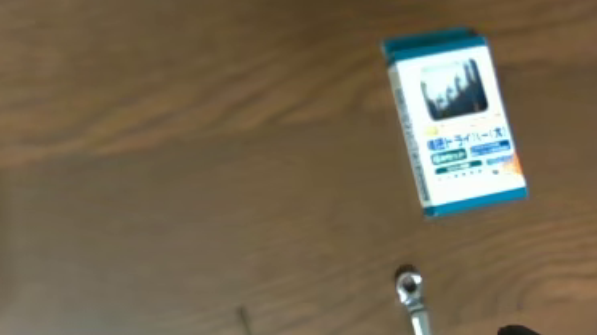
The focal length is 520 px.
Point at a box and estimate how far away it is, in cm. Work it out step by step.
Pixel: (459, 143)
Edges: (433, 33), (476, 206)
Size in the image = sqrt((476 - 433)**2 + (206 - 33)**2) = 178 px
Physical size ~ 14.8 cm
Depth = focal length * physical size / size in the image = 520 * 14.8 / 178 = 43.2 cm
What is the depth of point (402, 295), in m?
0.39
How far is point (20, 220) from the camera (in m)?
0.40
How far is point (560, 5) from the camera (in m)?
0.44
